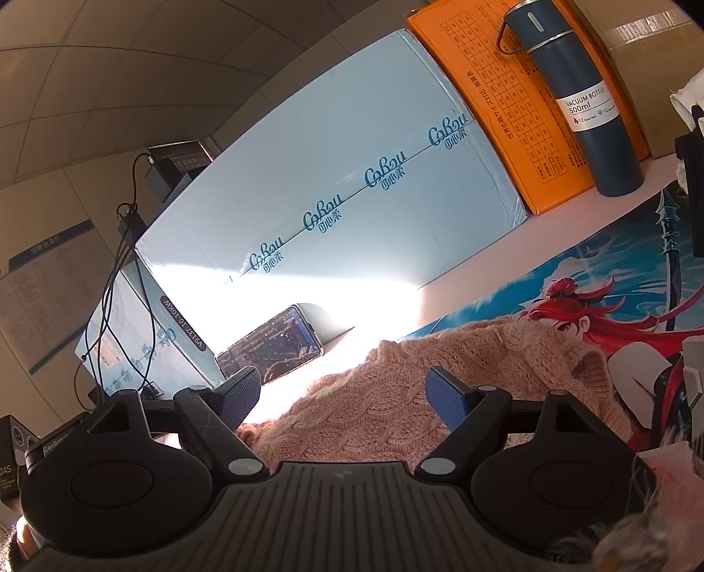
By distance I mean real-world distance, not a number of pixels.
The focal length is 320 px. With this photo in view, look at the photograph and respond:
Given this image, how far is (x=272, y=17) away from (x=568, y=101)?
10.246 ft

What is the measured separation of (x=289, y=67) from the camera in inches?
130.23

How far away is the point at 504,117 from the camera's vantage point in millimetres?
304

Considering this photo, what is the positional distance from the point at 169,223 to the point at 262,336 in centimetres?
20.3

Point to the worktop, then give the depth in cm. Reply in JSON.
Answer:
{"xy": [506, 268], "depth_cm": 30.4}

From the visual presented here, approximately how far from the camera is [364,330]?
40.0 cm

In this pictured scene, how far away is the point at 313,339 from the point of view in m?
0.41

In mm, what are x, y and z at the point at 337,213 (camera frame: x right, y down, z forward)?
(-4, -92, 372)

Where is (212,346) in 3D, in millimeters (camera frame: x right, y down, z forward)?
(-191, 80, 460)

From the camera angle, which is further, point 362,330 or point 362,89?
point 362,330

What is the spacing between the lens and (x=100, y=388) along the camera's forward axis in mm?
725

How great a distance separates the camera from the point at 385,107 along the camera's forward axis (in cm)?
32.2

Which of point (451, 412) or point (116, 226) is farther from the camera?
point (116, 226)

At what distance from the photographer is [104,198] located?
225.4 centimetres

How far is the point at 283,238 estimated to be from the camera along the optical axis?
0.39 meters

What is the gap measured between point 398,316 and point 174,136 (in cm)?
392.6

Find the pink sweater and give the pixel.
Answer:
(396, 396)

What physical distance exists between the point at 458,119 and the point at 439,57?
0.266 ft

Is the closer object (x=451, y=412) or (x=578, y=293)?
(x=451, y=412)
